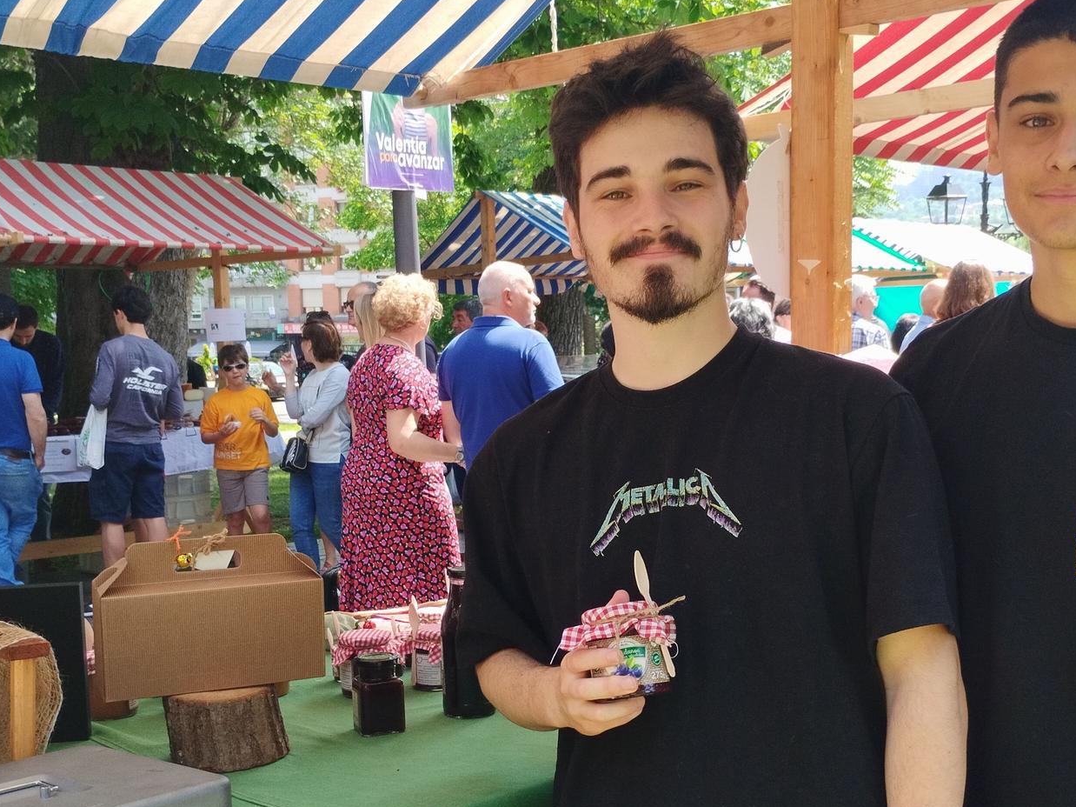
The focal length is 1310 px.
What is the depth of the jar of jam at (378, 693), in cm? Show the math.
Edge pixels: (375, 652), (380, 734)
True span ≈ 15.7 cm
Apparent span = sqrt((380 - 375)^2 + (734 - 652)^2) = 82 px
Depth = focal length * true span / apparent span = 1310 * 15.7 / 82 = 250.8 cm
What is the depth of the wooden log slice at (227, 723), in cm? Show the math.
Edge pixels: (167, 730), (286, 730)
True span ≈ 20.6 cm
Apparent span = 286 - 167 = 119 px
Depth = focal length * true span / apparent span = 1310 * 20.6 / 119 = 226.8 cm
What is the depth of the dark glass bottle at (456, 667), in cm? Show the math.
Edge pixels: (446, 569), (477, 718)
True span ≈ 30.5 cm
Apparent span = sqrt((477 - 446)^2 + (718 - 569)^2) = 152 px
Depth = focal length * true span / apparent span = 1310 * 30.5 / 152 = 262.9 cm
